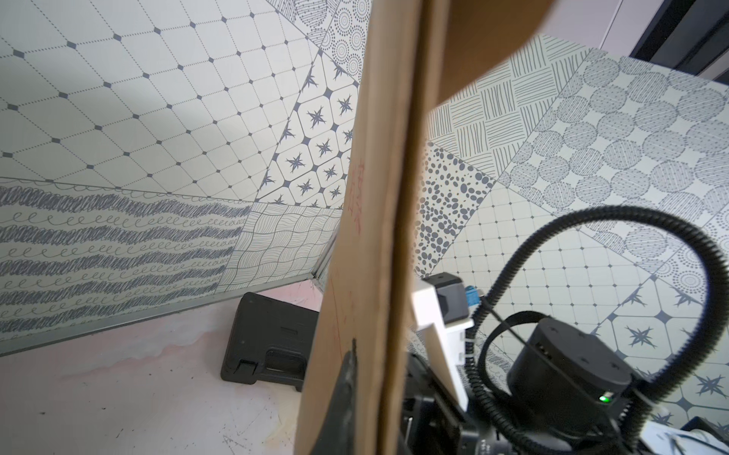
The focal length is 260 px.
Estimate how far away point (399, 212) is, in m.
0.068
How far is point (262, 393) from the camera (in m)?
0.528
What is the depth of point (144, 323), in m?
0.514
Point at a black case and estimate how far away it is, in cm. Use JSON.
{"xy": [272, 334], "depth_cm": 57.4}
